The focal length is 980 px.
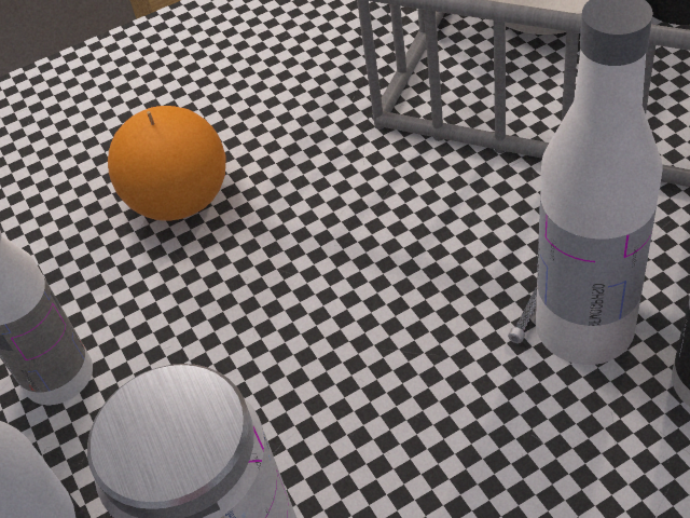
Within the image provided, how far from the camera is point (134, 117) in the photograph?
67.0cm

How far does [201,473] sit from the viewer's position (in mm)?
393

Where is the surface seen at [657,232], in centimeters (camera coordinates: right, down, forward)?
(20.5, -1.7, 63.7)

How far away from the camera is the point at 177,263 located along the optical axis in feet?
2.21

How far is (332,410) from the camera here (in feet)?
1.91

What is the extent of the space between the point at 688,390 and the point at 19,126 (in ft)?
1.78

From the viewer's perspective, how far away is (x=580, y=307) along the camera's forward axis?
539mm

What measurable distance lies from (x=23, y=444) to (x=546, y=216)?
0.28 metres

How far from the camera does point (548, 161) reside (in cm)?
49.0

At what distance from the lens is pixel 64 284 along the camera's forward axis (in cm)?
67.4

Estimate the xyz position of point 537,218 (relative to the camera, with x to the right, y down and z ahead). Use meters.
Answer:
(0.130, -0.027, 0.658)

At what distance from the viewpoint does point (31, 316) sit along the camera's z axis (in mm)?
554

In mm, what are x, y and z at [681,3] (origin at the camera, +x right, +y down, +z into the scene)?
(261, -198, 752)

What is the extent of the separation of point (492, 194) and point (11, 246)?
1.040 feet

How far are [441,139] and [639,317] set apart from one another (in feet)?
0.67

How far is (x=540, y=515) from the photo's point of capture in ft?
1.72

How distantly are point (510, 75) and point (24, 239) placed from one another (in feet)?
1.25

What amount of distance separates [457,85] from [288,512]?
0.40m
